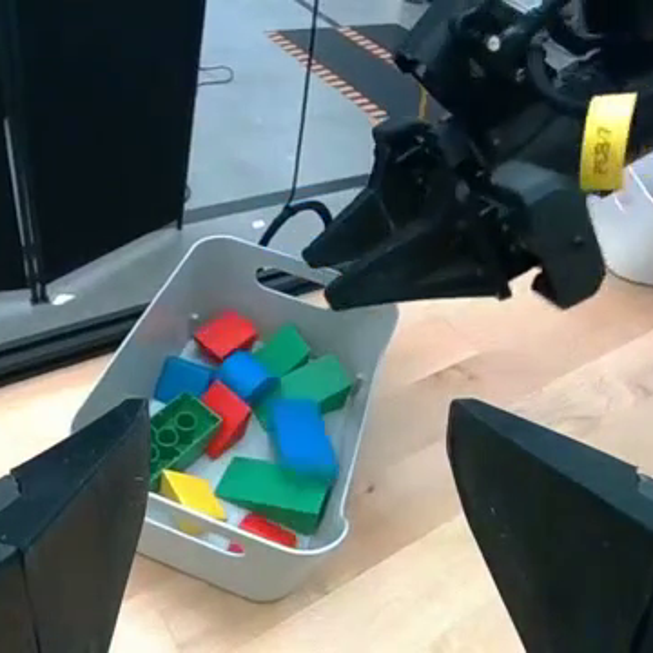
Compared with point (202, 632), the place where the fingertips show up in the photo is higher.
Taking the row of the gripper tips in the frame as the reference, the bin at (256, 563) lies below it.
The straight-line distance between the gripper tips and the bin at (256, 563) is 18.9 centimetres.
